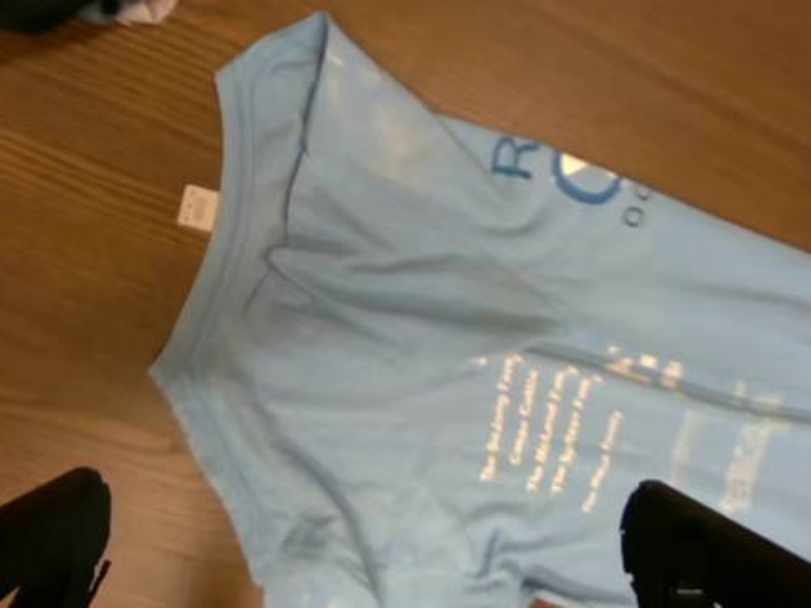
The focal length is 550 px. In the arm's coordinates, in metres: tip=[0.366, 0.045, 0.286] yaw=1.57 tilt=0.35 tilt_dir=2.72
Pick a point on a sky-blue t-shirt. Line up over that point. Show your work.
Sky-blue t-shirt: at (487, 338)
Spot straight below the gripper: (305, 296)
Offset right in the image ≈ 0.130 m
Offset up in the image ≈ -0.030 m
Image right, in the arm's axes = (cos(yaw), sin(yaw)) = (cos(1.57), sin(1.57)) = (0.001, 1.000)
Image up, in the arm's axes = (-sin(yaw), cos(yaw)) = (-1.000, 0.001)
Move = offset right × image right + offset up × image up = 0.130 × (0.001, 1.000) + (-0.030) × (-1.000, 0.001) = (0.030, 0.130) m
New position = tip + move = (0.366, 0.045) + (0.030, 0.130) = (0.396, 0.175) m
Distance to move = √(0.030² + 0.130²) = 0.133 m
Lined up before the move (within 0.02 m)? 0.133 ≥ 0.02, so no
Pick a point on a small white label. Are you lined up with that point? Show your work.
Small white label: at (196, 213)
Spot straight below the gripper: (305, 296)
Offset right in the image ≈ -0.072 m
Offset up in the image ≈ 0.056 m
Image right, in the arm's axes = (cos(yaw), sin(yaw)) = (cos(1.57), sin(1.57)) = (0.001, 1.000)
Image up, in the arm's axes = (-sin(yaw), cos(yaw)) = (-1.000, 0.001)
Move = offset right × image right + offset up × image up = -0.072 × (0.001, 1.000) + 0.056 × (-1.000, 0.001) = (-0.056, -0.072) m
New position = tip + move = (0.366, 0.045) + (-0.056, -0.072) = (0.310, -0.027) m
Distance to move = √((-0.056)² + (-0.072)²) = 0.091 m
Lined up (within 0.02 m)? 0.091 ≥ 0.02, so no
